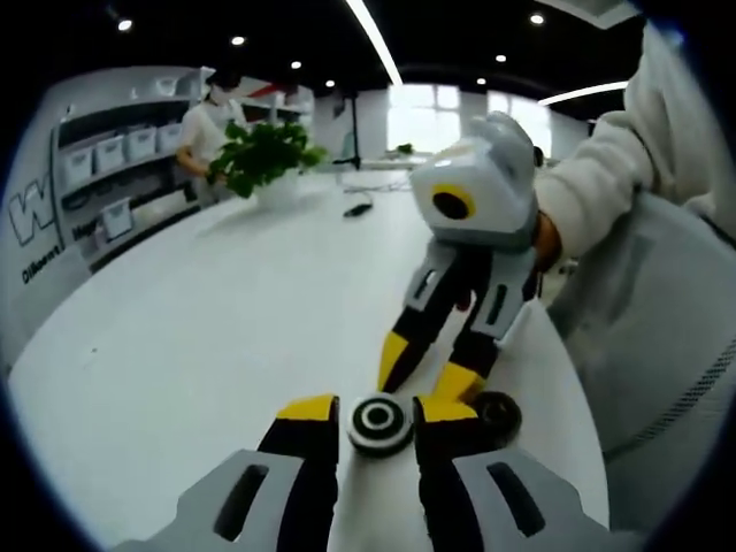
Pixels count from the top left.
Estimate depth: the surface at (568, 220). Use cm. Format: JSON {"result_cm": 16.3}
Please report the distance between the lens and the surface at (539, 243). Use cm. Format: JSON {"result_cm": 16.0}
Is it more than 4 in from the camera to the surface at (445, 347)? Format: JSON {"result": true}
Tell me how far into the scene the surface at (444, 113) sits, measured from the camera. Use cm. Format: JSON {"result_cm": 391.7}
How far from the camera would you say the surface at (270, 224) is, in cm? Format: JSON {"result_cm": 56.8}
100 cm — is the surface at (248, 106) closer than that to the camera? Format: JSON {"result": false}
